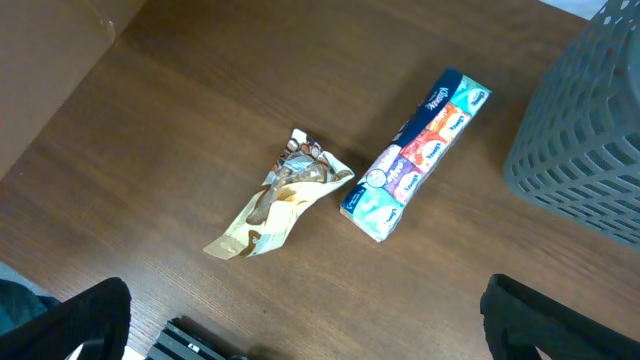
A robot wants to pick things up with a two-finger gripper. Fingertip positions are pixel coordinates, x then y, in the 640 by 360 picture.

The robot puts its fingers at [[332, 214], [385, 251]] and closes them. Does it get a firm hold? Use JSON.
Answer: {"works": false, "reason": "slips"}

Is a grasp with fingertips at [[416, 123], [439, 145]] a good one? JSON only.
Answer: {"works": false, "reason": "too_narrow"}

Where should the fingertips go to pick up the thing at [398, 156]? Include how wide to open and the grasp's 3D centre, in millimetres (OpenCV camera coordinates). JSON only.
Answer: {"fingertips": [[387, 134], [439, 171]], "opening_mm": 90, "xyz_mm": [133, -41, 468]}

